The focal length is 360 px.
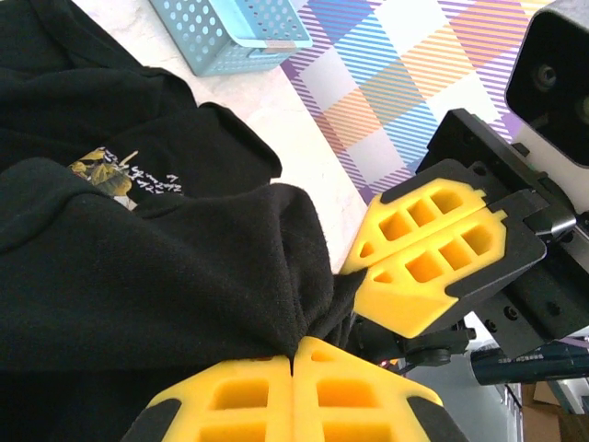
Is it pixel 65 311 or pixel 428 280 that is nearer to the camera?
pixel 65 311

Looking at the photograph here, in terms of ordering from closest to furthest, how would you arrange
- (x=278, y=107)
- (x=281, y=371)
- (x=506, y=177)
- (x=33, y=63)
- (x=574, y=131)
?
1. (x=281, y=371)
2. (x=574, y=131)
3. (x=506, y=177)
4. (x=33, y=63)
5. (x=278, y=107)

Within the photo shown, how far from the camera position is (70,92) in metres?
0.30

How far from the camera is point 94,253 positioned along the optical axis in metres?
0.08

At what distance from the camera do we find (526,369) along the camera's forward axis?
0.68 metres

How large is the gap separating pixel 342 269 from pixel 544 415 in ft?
10.67

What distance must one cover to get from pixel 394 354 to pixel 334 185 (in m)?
0.29

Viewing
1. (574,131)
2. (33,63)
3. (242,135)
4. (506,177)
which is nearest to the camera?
(574,131)

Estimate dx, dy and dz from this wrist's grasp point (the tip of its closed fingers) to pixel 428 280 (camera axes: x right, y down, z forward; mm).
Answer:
(50, -14, 40)

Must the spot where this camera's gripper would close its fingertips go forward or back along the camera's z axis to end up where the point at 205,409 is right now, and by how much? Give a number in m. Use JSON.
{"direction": "back", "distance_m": 0.032}

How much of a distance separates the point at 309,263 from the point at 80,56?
1.186 feet

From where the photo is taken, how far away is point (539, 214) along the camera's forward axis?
0.13 metres

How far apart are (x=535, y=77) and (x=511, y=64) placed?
1.748 ft

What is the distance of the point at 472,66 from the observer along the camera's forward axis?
57.7cm

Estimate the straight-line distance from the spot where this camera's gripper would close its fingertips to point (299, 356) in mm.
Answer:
16

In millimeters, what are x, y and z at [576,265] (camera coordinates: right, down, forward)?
(112, 17, 139)

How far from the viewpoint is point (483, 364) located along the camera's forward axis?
72.9cm

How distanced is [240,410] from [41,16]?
414mm

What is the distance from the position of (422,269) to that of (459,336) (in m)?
0.32

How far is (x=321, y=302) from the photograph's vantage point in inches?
3.59

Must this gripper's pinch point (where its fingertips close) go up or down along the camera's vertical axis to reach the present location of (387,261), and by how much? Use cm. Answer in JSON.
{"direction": "up", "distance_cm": 2.1}

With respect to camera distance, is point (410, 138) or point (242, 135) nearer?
point (242, 135)

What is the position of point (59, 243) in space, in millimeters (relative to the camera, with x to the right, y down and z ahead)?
(-57, 5, 88)

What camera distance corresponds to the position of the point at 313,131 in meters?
0.64

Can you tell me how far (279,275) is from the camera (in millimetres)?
82

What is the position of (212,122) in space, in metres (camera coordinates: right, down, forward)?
(-0.092, -0.118, 0.431)

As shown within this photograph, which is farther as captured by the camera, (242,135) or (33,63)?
(242,135)
